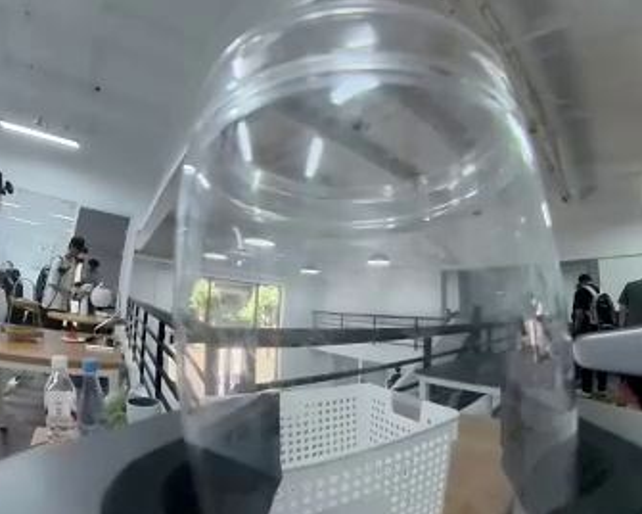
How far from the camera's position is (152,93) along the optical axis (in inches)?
137.31

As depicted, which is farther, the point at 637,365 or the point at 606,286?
the point at 606,286

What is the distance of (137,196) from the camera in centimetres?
480.6

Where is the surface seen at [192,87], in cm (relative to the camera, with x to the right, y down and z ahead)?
(-171.5, -210.9, 339.9)

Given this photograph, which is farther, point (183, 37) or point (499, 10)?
point (183, 37)

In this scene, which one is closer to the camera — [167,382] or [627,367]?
[627,367]

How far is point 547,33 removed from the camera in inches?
62.35

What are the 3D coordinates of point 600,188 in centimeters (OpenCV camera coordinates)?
(501.0, -130.4, 363.0)

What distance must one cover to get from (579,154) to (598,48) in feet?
6.454

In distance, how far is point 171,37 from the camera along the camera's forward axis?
2.628 meters

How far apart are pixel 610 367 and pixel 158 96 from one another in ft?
15.670

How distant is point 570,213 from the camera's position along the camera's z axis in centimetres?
429.5

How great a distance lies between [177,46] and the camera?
2.759m

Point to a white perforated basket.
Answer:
(353,459)

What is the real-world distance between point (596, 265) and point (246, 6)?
6.696 meters

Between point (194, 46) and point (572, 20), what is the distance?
3667mm

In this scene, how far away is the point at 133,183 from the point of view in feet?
15.578

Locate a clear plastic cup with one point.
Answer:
(361, 327)

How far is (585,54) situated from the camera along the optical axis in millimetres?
1606
